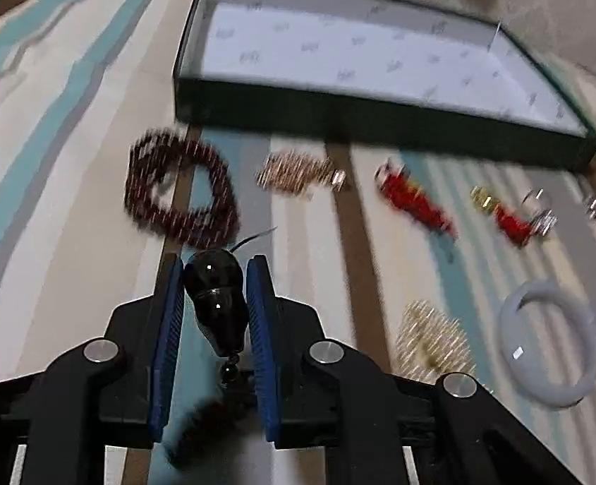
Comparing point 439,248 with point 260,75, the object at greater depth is point 260,75.
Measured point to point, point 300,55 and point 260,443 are 289 millimeters apart.
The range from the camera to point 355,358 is 85 millimeters.
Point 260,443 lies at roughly 142 millimeters from the camera.
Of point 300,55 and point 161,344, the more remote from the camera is point 300,55.
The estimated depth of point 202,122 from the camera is 244 millimeters.
